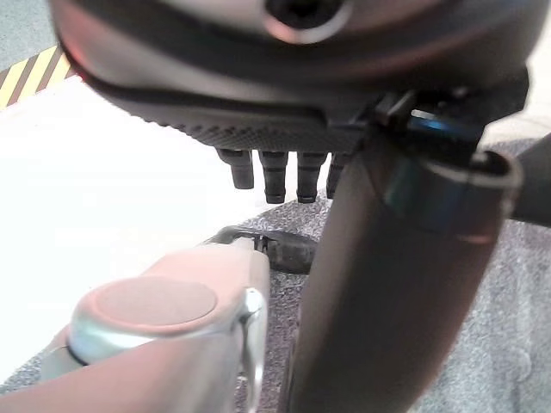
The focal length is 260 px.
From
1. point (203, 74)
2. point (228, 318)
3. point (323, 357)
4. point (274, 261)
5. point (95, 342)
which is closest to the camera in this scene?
point (203, 74)

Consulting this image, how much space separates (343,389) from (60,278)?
553 millimetres

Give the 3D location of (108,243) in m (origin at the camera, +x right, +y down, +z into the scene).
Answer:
(-0.317, 0.048, 0.458)

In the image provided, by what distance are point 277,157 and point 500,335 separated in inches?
22.42

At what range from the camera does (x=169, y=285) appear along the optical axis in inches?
7.19

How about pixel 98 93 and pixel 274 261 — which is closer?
pixel 98 93

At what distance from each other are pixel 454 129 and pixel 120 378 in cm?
14.9

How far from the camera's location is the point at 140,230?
18.28 inches

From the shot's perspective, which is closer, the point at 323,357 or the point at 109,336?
the point at 323,357

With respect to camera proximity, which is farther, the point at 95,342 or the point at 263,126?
the point at 95,342

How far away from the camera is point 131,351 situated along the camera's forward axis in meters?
0.132

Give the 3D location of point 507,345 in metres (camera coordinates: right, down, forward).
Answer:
(0.406, 0.239, 0.478)

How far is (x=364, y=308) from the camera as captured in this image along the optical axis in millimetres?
64

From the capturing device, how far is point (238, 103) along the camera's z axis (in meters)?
0.062

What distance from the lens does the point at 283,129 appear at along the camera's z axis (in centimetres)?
7.0

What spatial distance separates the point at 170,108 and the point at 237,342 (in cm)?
16.0

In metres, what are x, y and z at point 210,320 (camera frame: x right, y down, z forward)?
(-0.049, 0.065, 0.162)

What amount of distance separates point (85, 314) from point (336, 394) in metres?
0.146

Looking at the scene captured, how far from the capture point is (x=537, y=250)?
49.9 cm

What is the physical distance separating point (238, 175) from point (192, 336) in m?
0.106

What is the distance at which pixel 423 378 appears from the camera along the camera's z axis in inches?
2.66

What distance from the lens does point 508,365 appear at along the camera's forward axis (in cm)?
47.3

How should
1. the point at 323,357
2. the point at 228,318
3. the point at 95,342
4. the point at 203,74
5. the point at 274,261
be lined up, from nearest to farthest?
the point at 203,74, the point at 323,357, the point at 95,342, the point at 228,318, the point at 274,261
